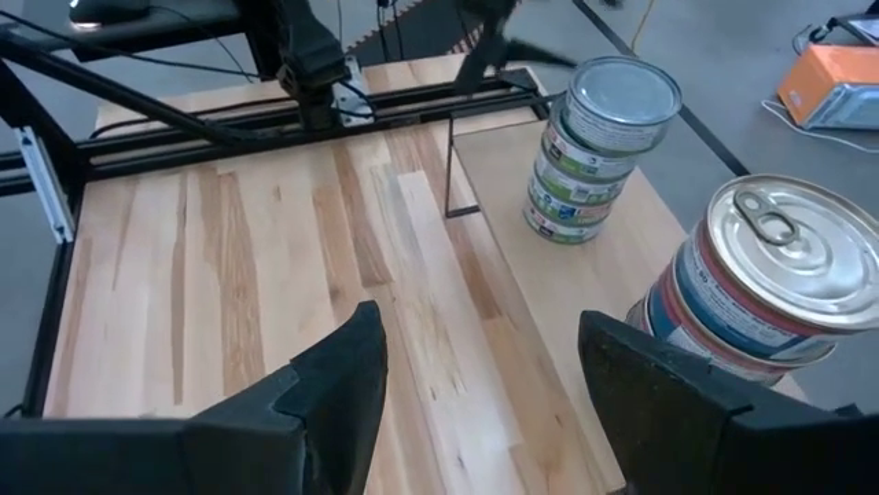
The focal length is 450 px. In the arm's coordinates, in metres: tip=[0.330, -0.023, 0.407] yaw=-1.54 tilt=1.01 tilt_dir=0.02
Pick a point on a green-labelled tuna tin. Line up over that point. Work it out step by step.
Green-labelled tuna tin: pixel (578, 215)
Where the gripper would land: below the picture
Error right in the picture ≈ 0.115 m
Error up in the picture ≈ 0.226 m
Picture right, in the arm's axes = (cos(yaw), sin(yaw)) = (cos(-1.54), sin(-1.54)) = (0.031, -1.000)
Picture up, in the arm's axes = (-sin(yaw), cos(yaw)) = (1.000, 0.031)
Move = error right * picture right + error up * picture up = 0.115 * (0.031, -1.000) + 0.226 * (1.000, 0.031) = (0.230, -0.108) m
Target = tip + move = (0.330, -0.023) + (0.230, -0.108) = (0.560, -0.131) m
Length of the move = sqrt(0.230^2 + (-0.108)^2) = 0.254 m
Lined up to begin with (within 0.02 m)? 0.254 >= 0.02, so no
